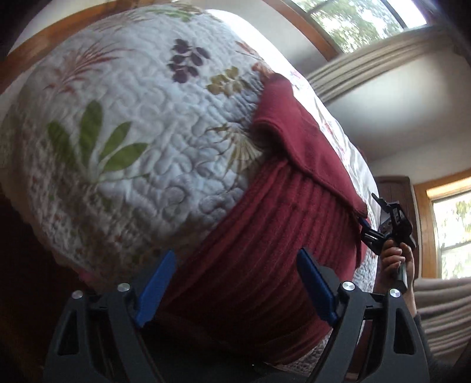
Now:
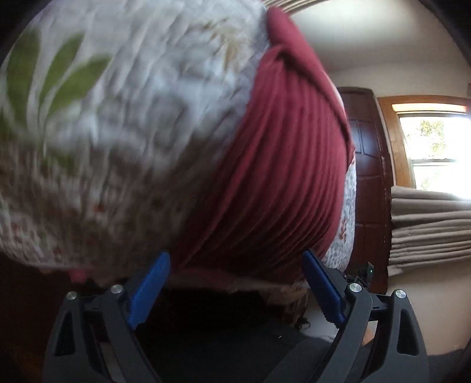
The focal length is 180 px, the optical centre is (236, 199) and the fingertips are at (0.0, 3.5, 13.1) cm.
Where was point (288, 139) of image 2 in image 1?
[273, 228]
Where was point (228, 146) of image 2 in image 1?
[212, 228]
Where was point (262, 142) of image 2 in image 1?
[246, 228]
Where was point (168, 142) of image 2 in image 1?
[172, 216]
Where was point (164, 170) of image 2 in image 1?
[166, 233]
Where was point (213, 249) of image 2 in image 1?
[190, 302]
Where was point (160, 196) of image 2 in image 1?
[160, 248]
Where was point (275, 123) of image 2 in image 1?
[261, 215]
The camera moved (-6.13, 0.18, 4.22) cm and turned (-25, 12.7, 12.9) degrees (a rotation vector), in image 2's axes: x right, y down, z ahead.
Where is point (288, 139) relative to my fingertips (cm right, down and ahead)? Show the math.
Same point in image 1: (273, 228)
Lens distortion: small
Corrected for the turn = (273, 228) rotated by (25, -12.7, -12.9) degrees = (229, 144)
Disparity in x = 229 - 288 = -59 px
Pixels from centre = 229 - 236 = -7 px
Depth = (focal length * move right - pixels from centre * move ahead) / disparity = (180 * (-6.13) - (-7) * 4.22) / (-59) = (-1103.4 - (-29.54)) / (-59) = -1073.86 / (-59) = 18.2 cm
Right of the camera ~ 5.7 cm
Down from the camera ~ -6.4 cm
Offset = (right, down, depth) - fingertips = (5.7, -6.4, 18.2) - (0.0, 3.5, 13.1) = (5.7, -9.9, 5.1) cm
Between the fingers? no
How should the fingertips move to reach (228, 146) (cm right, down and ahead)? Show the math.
Same point in image 1: (212, 228)
Lens distortion: small
Corrected for the turn = (212, 228) rotated by (25, -12.7, -12.9) degrees = (167, 158)
Disparity in x = 167 - 228 = -61 px
Pixels from centre = 167 - 236 = -69 px
Depth = (focal length * move right - pixels from centre * move ahead) / disparity = (180 * (-6.13) - (-69) * 4.22) / (-61) = (-1103.4 - (-291.18)) / (-61) = -812.22 / (-61) = 13.3 cm
Right of the camera = (x - centre x) * depth / focal length = (228 - 236) * 13.3 / 180 = -0.6 cm
Down from the camera = (y - centre y) * depth / focal length = (146 - 199) * 13.3 / 180 = -3.9 cm
Offset = (right, down, depth) - fingertips = (-0.6, -3.9, 13.3) - (0.0, 3.5, 13.1) = (-0.6, -7.4, 0.2) cm
Between the fingers? no
